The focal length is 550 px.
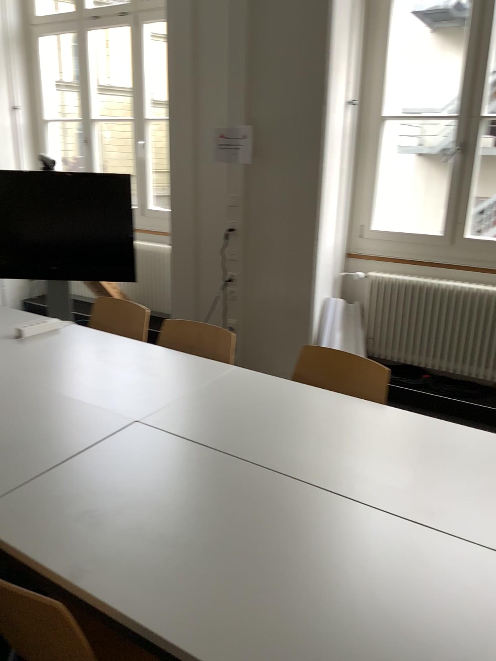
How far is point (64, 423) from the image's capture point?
1.78 meters

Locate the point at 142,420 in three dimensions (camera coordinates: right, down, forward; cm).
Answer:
(-35, 32, 181)

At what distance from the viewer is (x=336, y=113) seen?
11.6 ft

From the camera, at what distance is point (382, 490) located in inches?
57.6

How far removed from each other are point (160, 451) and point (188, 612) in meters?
0.61

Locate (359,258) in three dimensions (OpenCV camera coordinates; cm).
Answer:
(80, -46, 392)

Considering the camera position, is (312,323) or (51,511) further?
(312,323)

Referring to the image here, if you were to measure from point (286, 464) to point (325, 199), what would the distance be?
2.31 metres

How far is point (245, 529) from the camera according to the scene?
1305mm

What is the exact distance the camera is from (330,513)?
1372 millimetres

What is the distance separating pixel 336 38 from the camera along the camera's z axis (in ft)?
10.7

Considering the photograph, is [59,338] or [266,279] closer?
[59,338]

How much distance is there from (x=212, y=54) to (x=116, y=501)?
3.07 meters

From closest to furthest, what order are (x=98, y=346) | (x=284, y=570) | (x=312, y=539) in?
(x=284, y=570), (x=312, y=539), (x=98, y=346)

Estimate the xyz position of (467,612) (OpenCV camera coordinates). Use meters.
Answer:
(0.44, 0.57, 1.09)

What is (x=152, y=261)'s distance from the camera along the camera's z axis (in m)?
4.68

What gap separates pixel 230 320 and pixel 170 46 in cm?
191

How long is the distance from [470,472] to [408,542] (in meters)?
0.39

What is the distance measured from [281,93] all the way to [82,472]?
272 centimetres

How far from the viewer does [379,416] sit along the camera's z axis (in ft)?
6.19

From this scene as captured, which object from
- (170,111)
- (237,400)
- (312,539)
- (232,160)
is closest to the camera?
(312,539)

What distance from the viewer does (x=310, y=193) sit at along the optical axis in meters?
3.44

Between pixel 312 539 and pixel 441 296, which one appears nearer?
pixel 312 539
